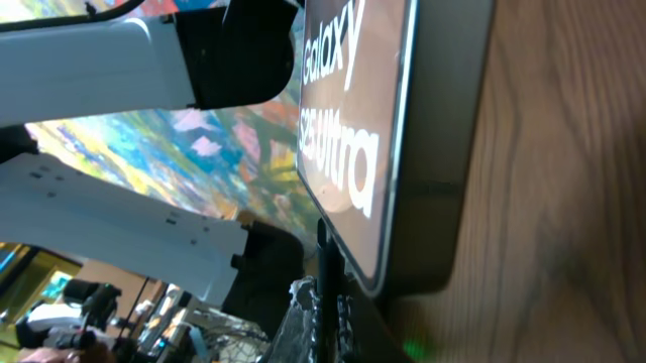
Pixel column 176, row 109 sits 0.20 m from the camera.
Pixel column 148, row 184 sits 1.69 m from the camera.
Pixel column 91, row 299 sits 1.01 m from the camera.
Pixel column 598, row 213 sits 0.23 m from the camera.
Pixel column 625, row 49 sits 0.27 m from the camera.
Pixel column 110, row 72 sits 0.19 m from the camera.
